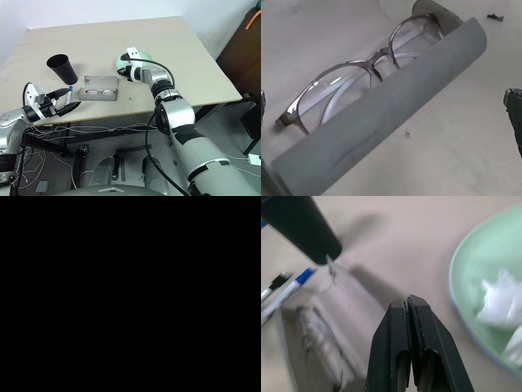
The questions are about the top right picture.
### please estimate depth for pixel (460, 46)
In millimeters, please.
220 mm.

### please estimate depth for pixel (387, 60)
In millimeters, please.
226 mm.

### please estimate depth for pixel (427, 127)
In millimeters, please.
193 mm.

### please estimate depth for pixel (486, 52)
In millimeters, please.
239 mm.

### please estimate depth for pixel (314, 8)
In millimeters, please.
220 mm.

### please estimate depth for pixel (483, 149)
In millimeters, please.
187 mm.

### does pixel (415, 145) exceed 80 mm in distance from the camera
Yes.

